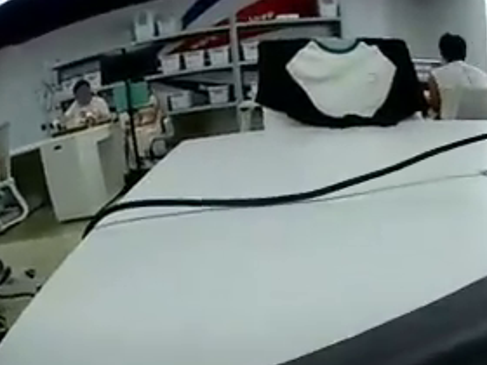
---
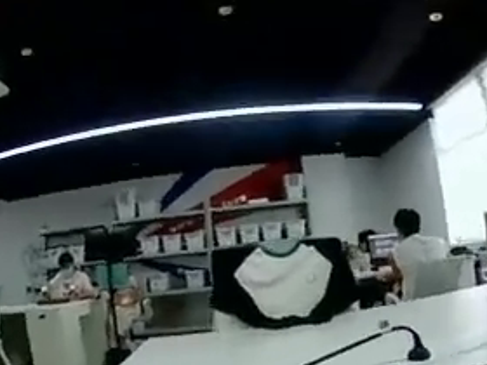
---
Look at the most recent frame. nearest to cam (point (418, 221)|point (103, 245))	point (418, 221)
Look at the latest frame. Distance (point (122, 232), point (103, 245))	0.27 m
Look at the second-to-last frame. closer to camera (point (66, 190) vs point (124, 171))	point (66, 190)
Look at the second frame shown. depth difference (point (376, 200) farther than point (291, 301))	4.27 m
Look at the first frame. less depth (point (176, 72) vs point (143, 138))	point (143, 138)
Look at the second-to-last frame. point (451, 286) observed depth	0.17 m
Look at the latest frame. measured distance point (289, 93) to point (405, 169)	2.36 m
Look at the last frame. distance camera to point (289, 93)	3.91 m
